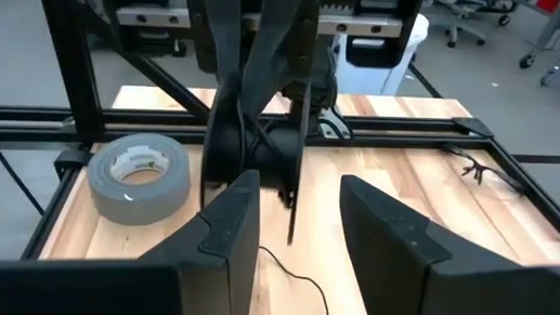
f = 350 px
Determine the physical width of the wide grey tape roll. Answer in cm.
12.6 centimeters
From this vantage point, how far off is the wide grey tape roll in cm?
44.0 centimeters
